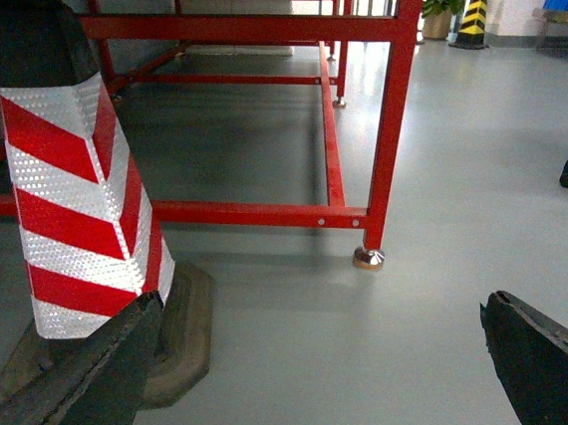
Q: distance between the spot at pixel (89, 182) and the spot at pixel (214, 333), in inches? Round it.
About 16 inches.

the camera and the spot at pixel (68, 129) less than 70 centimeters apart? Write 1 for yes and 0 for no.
1

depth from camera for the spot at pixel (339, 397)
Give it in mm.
Approximately 703 millimeters.

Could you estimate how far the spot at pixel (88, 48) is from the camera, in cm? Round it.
It's 58 centimeters away.

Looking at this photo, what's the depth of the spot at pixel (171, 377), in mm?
Somewhere near 702 millimeters.

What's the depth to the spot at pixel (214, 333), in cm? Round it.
82 centimeters or so.

